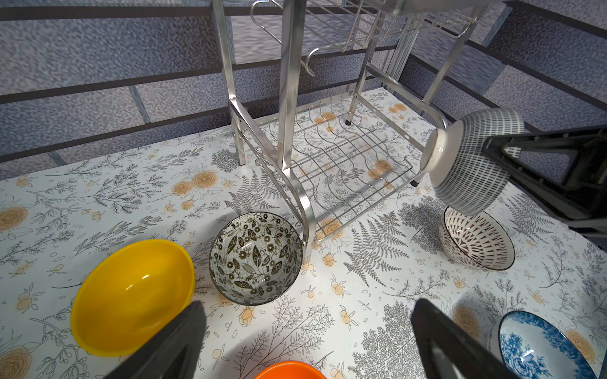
Along the image's vertical axis, the lattice bowl near column 466, row 170 is displaced from the rack near column 289, row 98 in this direction: down.
In image terms, to be aligned with the gripper, the lattice bowl near column 466, row 170 must travel to the left.
To avoid the rack near column 289, row 98, the gripper should sidestep right.
